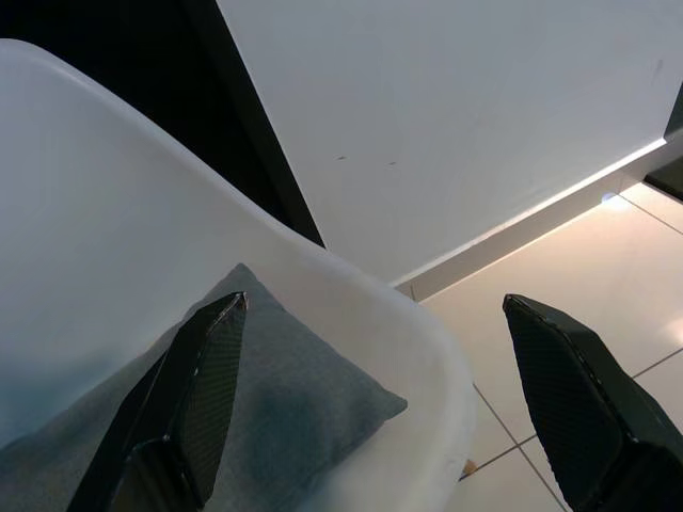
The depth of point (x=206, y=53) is 0.52 metres.
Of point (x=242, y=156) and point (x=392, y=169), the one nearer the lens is point (x=242, y=156).
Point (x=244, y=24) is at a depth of 0.51 metres.
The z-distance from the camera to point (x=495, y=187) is 0.85 metres.
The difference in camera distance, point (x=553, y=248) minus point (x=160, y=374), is 0.87 metres.
